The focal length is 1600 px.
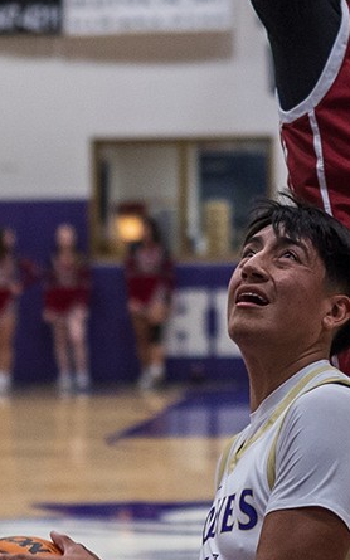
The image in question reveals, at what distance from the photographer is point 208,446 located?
11757 mm

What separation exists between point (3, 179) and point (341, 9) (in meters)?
15.9

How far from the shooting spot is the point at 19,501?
8.97m

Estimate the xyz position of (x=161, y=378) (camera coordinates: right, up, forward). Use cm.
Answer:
(-15, -109, 1797)

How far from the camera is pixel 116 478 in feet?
32.5

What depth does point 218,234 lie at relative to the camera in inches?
731

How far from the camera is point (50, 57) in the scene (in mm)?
18425

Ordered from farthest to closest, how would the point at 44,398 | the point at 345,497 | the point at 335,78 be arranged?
the point at 44,398 → the point at 335,78 → the point at 345,497

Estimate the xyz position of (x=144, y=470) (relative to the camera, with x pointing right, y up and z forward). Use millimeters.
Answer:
(-197, -1214, 10334)

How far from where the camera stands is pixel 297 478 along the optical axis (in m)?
2.20

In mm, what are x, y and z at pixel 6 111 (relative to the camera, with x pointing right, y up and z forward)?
(-1946, 1952, 18458)

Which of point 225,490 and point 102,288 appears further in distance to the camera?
point 102,288

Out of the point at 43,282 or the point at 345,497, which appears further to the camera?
the point at 43,282

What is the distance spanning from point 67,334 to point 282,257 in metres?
16.0

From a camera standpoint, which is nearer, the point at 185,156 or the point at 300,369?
the point at 300,369

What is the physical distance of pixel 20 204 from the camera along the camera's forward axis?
18.4 metres

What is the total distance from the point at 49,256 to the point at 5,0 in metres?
2.98

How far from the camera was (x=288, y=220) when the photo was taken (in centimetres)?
240

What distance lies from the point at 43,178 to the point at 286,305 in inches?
637

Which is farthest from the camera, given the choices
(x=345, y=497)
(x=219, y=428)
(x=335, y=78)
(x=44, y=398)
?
(x=44, y=398)

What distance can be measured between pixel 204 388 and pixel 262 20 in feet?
49.3

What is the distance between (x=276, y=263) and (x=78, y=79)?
16.2 m

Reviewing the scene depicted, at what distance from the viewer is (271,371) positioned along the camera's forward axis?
2.42m
